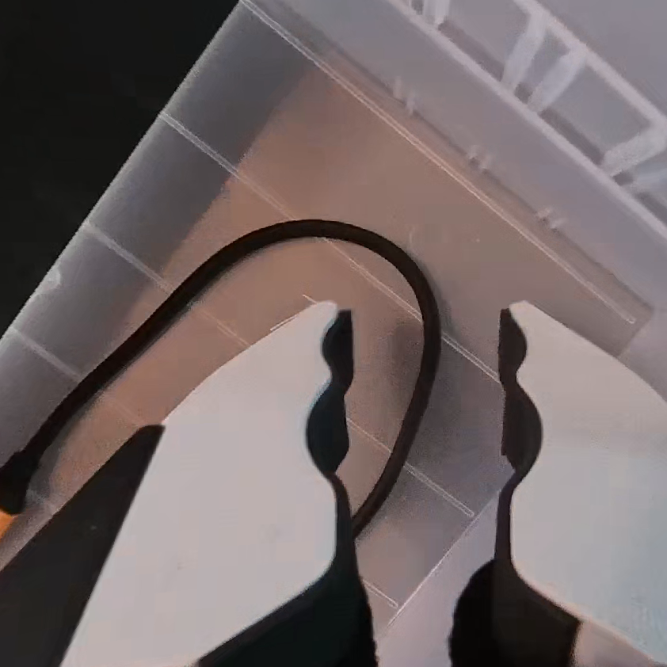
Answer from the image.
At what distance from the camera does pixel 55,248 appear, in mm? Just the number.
174
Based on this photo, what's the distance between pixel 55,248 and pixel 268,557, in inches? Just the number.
5
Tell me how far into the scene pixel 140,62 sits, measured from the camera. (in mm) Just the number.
149
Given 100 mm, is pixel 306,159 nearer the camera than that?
No
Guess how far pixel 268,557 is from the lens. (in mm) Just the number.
74
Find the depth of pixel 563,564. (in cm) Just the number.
7
